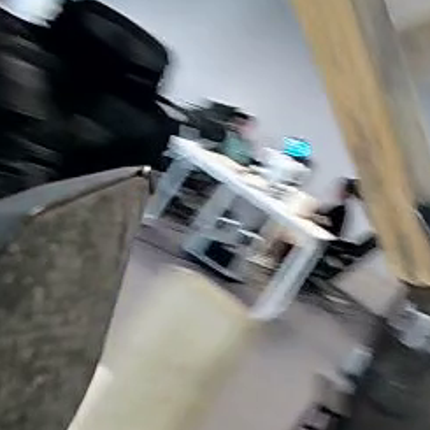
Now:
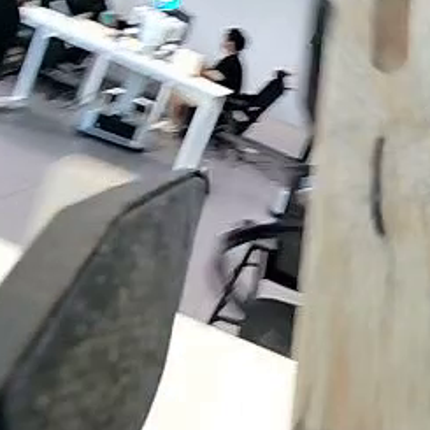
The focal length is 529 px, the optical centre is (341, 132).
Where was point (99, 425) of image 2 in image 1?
on the gripper
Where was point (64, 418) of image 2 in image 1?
on the gripper
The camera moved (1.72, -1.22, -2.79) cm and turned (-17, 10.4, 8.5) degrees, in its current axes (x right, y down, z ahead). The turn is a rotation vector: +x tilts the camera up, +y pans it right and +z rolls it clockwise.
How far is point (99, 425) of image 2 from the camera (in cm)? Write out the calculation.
Match in image 1: it moves with the camera, so can't triangulate
Depth ≈ 6.3 cm
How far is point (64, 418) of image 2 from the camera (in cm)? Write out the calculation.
Match in image 1: it moves with the camera, so can't triangulate
Depth ≈ 5.7 cm
